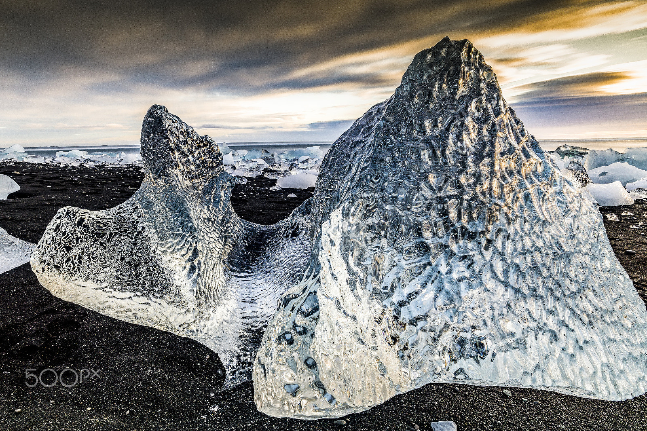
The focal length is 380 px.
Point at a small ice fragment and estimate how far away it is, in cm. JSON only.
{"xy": [609, 194], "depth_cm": 360.6}
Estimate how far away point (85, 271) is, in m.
1.415
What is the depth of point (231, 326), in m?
1.419
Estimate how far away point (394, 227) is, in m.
1.053
